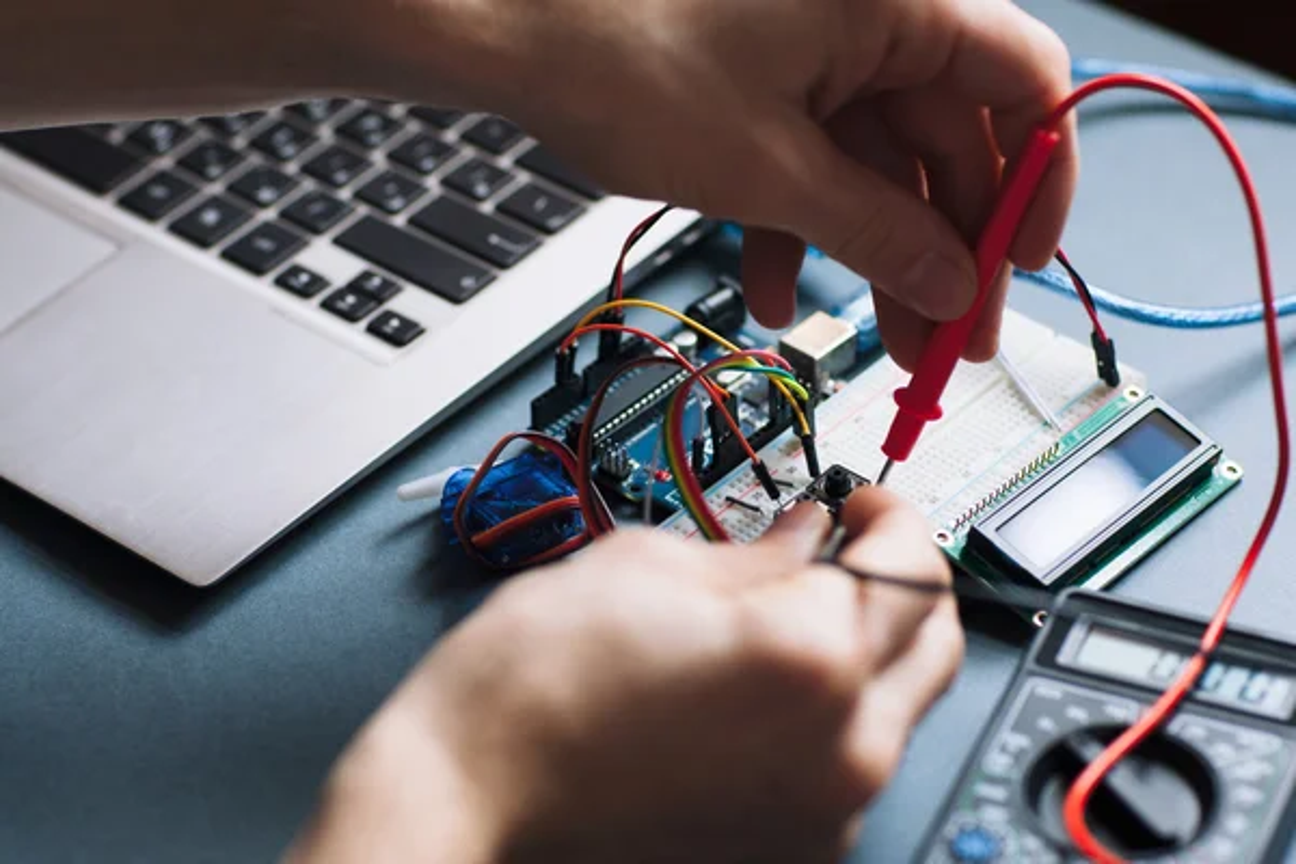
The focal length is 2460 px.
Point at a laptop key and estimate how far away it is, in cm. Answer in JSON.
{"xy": [415, 260], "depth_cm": 64.8}
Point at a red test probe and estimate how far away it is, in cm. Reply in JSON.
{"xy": [960, 329], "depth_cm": 54.1}
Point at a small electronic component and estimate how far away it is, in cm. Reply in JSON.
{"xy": [1096, 497], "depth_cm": 56.7}
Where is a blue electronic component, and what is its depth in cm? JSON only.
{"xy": [515, 502], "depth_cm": 57.9}
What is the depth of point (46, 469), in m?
0.606
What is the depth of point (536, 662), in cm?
46.4
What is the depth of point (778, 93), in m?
0.524
